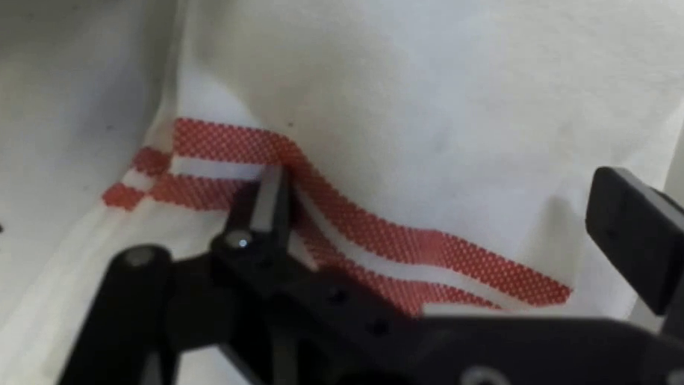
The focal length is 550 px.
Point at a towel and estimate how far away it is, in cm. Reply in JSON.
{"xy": [453, 48], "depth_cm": 14.5}
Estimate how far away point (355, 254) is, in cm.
14.9
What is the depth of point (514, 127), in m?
0.15
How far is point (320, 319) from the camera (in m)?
0.09
